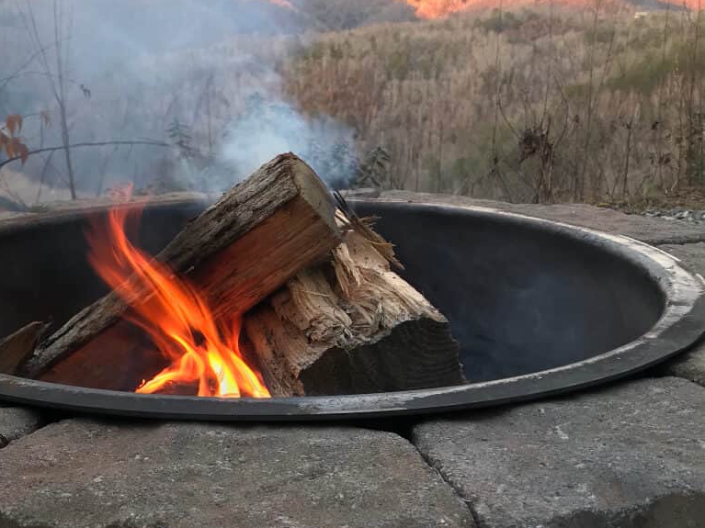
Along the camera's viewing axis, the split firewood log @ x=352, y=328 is 97.7 cm out.
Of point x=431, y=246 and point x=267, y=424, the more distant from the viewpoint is point x=431, y=246.
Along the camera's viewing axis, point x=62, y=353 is 100.8 cm out.
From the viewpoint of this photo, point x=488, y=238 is 120.3 cm away.
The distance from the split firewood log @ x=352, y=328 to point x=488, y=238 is 27.0 cm.
